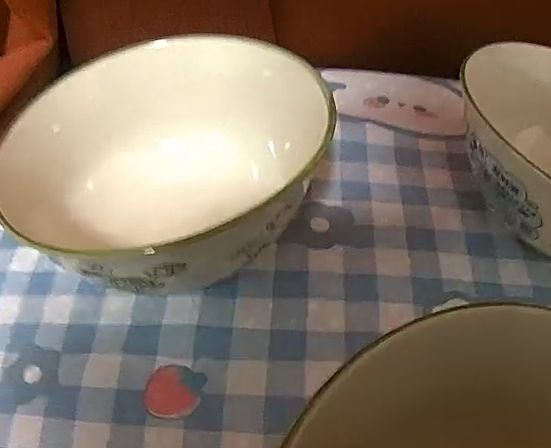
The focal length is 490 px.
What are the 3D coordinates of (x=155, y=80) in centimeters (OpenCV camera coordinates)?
(-5.3, -6.7, 21.1)

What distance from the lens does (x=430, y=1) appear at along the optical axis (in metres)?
0.274

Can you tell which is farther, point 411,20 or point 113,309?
point 411,20

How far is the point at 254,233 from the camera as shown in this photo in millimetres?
150

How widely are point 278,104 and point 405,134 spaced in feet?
0.345

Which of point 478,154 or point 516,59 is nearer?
point 478,154

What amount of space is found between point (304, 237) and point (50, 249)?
4.72 inches

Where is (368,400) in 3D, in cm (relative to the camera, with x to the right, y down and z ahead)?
(2.2, 4.0, 10.6)

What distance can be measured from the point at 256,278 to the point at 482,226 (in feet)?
0.375

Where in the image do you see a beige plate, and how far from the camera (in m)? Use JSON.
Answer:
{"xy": [485, 432], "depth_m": 0.117}

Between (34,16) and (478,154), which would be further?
(34,16)

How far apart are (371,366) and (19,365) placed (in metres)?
0.158

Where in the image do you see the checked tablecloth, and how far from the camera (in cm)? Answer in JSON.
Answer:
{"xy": [52, 432], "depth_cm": 16.4}

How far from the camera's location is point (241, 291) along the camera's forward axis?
8.03 inches

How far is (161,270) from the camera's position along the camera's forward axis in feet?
0.474

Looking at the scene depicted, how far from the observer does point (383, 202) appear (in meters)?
0.237

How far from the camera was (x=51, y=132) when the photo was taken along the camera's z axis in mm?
190

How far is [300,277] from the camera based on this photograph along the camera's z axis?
0.682 feet

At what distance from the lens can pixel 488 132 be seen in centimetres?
16.7
